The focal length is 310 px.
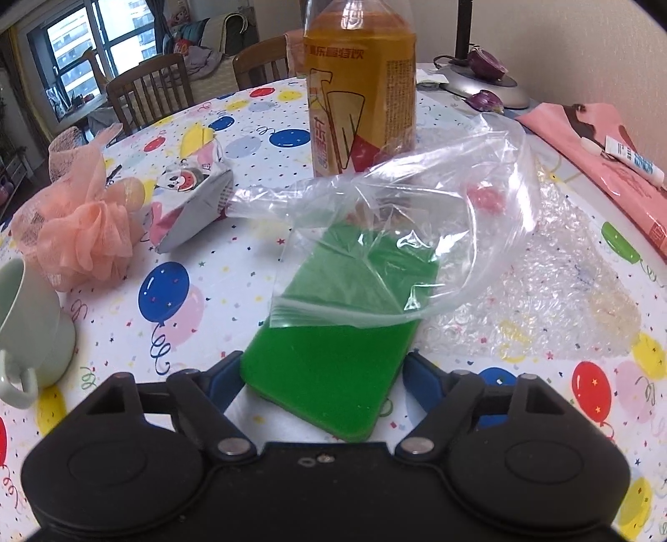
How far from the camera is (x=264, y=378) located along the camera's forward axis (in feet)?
0.424

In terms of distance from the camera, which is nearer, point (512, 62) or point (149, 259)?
point (149, 259)

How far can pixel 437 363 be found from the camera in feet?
0.502

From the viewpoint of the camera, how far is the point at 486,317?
166 millimetres

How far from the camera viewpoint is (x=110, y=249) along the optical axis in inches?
7.08

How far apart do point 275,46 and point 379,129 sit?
87.3cm

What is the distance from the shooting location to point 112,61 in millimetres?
2681

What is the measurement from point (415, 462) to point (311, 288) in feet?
0.342

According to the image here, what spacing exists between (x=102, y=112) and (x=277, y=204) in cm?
246.0

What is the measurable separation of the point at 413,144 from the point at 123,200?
207 mm

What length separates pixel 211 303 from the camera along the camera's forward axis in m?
0.190

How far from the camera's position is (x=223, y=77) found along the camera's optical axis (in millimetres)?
1375

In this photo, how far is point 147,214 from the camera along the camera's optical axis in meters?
0.256

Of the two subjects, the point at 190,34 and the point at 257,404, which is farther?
the point at 190,34

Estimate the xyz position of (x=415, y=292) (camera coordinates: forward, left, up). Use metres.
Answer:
(0.139, -0.041, -0.004)

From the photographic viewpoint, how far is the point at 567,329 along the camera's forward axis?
0.501ft

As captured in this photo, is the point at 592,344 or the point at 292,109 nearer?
the point at 592,344

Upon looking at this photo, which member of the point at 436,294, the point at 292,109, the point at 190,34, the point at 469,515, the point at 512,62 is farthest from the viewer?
the point at 190,34

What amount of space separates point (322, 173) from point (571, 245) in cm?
20.4

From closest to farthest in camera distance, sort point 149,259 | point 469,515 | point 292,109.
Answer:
1. point 469,515
2. point 149,259
3. point 292,109

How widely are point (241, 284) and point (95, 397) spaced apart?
131mm

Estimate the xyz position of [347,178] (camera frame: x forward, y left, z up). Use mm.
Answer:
(153, -10, 54)

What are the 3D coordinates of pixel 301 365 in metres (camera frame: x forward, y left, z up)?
(0.130, 0.011, -0.035)
